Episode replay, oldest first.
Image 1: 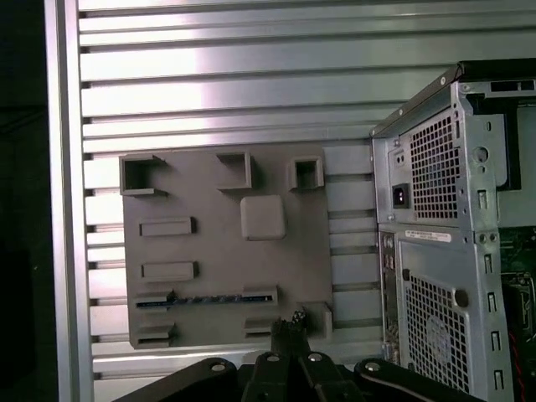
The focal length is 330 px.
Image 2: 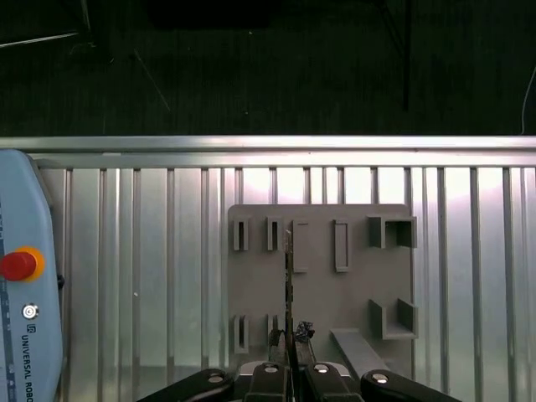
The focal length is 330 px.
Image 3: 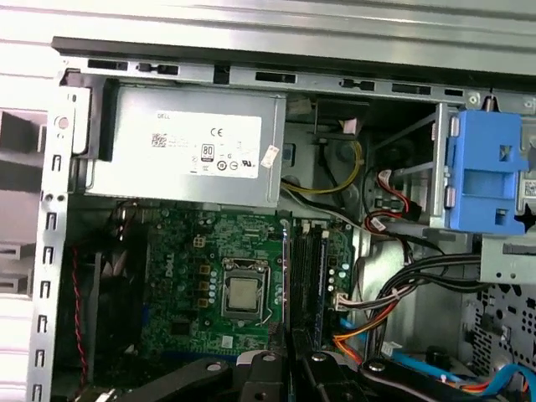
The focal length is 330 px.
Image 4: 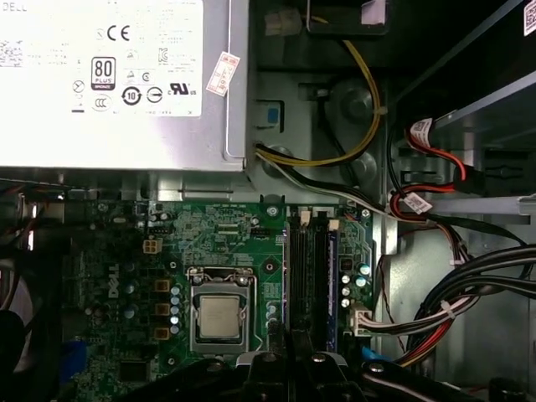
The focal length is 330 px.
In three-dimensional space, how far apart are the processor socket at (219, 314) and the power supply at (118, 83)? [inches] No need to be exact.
7
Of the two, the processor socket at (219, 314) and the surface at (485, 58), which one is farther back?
processor socket at (219, 314)
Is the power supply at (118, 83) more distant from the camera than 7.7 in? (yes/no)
no
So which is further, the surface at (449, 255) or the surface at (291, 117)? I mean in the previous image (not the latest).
surface at (291, 117)
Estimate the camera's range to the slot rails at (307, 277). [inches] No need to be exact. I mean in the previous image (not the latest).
14
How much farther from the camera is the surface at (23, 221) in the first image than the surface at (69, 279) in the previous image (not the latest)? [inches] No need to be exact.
35
